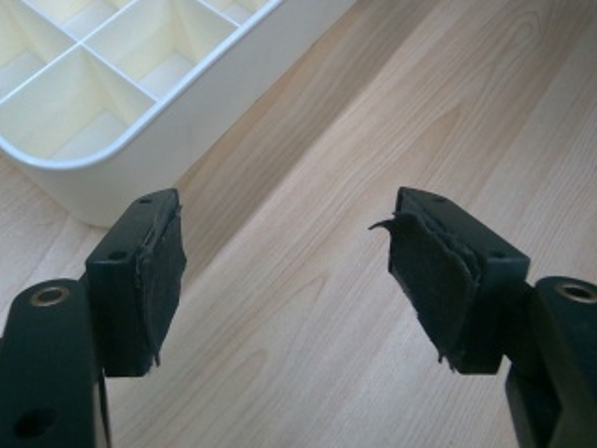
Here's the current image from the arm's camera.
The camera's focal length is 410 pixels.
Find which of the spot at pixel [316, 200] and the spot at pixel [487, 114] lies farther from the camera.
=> When the spot at pixel [316, 200] and the spot at pixel [487, 114] are compared by camera distance, the farther is the spot at pixel [487, 114].
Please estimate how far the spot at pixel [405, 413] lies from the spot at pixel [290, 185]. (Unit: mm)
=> The straight-line distance between the spot at pixel [405, 413] and the spot at pixel [290, 185] is 126 millimetres.
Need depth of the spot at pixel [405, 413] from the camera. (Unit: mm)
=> The distance between the camera and the spot at pixel [405, 413] comes out to 194 millimetres.
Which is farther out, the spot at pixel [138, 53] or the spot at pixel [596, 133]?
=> Between the spot at pixel [138, 53] and the spot at pixel [596, 133], the object deeper in the scene is the spot at pixel [596, 133].
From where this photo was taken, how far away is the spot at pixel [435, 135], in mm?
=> Relative to the camera, the spot at pixel [435, 135] sits at a depth of 255 millimetres.
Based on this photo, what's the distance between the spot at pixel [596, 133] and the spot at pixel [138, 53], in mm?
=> The 3D distance between the spot at pixel [596, 133] and the spot at pixel [138, 53] comes to 287 millimetres.
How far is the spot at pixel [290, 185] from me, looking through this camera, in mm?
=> The distance between the lens and the spot at pixel [290, 185] is 225 millimetres.
